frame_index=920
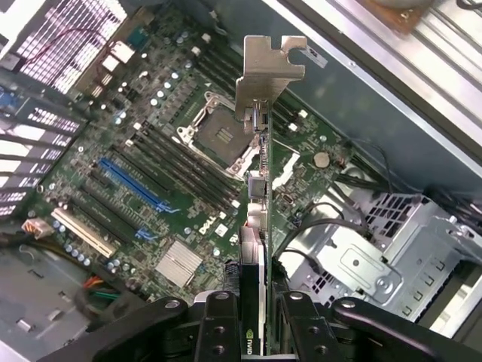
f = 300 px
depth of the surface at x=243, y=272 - 135 millimeters
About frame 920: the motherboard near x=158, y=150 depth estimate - 363 millimeters
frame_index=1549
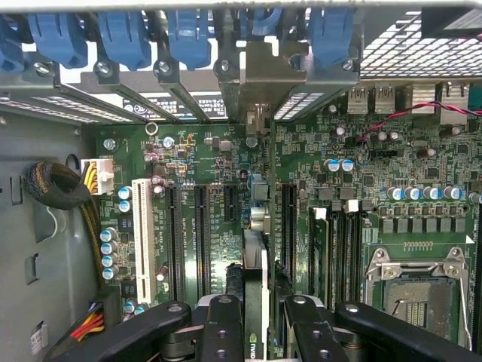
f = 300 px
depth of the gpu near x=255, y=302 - 127 millimeters
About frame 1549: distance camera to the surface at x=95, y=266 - 213 millimeters
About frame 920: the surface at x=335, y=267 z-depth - 292 millimeters
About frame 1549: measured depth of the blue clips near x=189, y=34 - 84 millimeters
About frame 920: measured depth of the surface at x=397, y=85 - 225 millimeters
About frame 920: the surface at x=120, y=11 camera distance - 318 millimeters
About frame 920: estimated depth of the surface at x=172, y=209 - 363 millimeters
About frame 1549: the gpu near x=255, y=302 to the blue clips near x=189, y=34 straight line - 105 millimeters
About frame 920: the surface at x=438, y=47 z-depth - 403 millimeters
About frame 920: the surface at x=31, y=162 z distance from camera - 320 millimeters
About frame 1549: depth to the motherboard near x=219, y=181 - 210 millimeters
